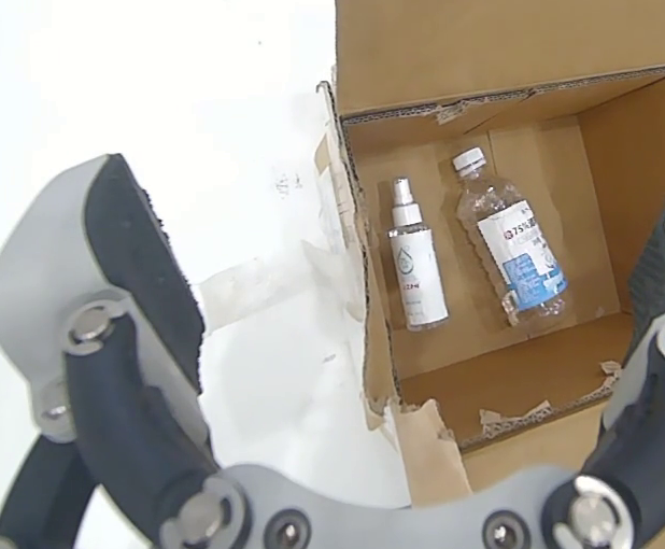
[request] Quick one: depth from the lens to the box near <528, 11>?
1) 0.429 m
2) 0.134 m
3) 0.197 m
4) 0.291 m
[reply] 4
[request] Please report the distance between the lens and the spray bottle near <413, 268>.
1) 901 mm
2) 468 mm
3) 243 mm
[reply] 2
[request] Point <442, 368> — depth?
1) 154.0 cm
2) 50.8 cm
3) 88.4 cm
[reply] 2
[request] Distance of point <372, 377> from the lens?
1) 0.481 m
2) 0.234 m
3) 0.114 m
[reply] 2
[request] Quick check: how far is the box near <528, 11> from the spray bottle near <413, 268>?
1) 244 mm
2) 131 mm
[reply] 1
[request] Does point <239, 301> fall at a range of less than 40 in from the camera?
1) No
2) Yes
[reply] 2
